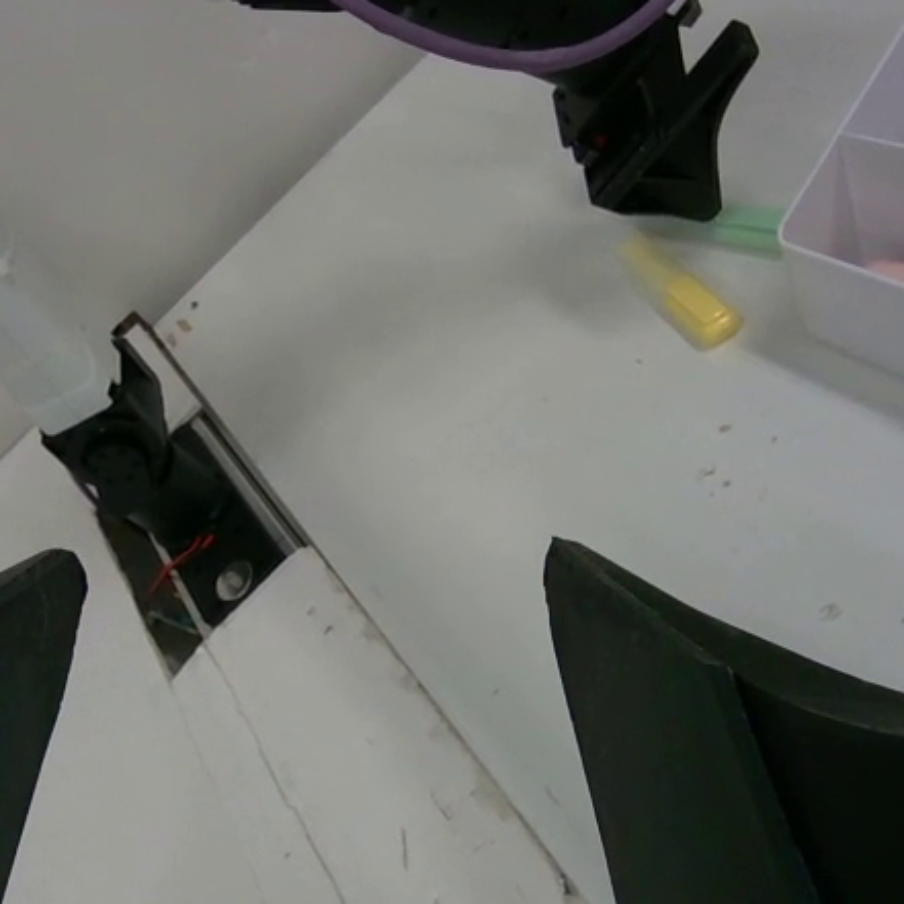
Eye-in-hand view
The distance from the fingertips to the white organiser tray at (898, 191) is 35.2 centimeters.
From the end effector fingertips to the yellow highlighter it is 37.7 centimeters.
